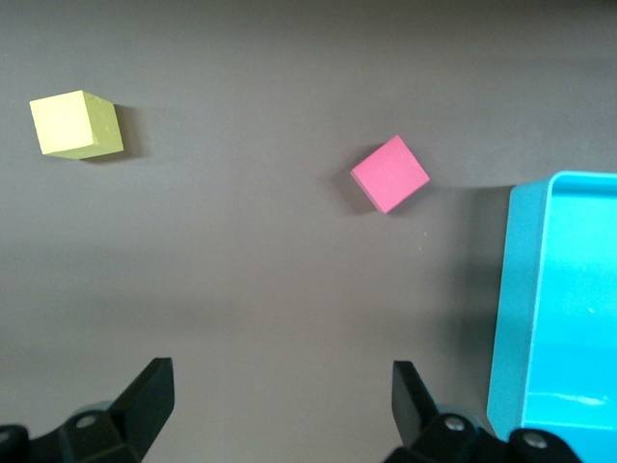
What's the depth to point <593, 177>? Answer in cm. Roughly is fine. 36 centimetres
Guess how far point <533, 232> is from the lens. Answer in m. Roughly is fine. 0.38 metres
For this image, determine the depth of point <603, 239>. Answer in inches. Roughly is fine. 18 inches
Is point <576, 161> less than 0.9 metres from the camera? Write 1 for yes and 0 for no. 1
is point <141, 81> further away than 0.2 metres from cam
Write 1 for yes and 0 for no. 1
